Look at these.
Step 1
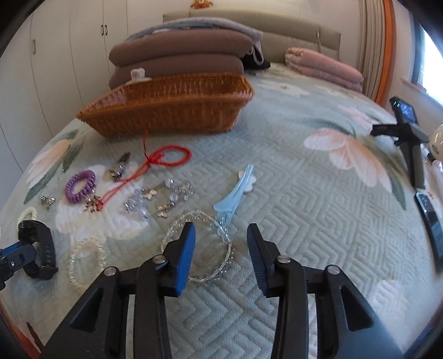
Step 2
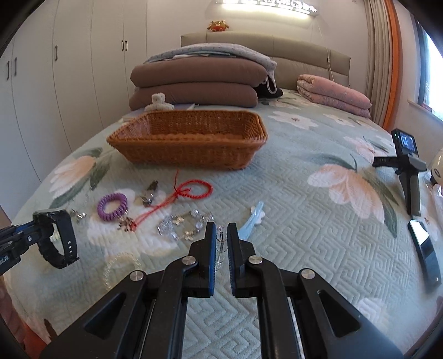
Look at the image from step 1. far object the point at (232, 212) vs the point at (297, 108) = The point at (297, 108)
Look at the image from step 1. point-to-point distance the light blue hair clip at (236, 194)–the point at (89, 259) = 6.0 inches
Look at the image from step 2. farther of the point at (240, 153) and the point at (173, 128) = The point at (173, 128)
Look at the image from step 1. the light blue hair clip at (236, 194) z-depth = 6.2 inches
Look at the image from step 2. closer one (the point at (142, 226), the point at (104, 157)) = The point at (142, 226)
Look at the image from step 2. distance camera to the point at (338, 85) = 37.1 inches
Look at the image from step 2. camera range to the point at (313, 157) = 13.2 inches
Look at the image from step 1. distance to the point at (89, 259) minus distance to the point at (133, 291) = 1.8 inches
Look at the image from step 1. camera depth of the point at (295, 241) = 4.9 inches
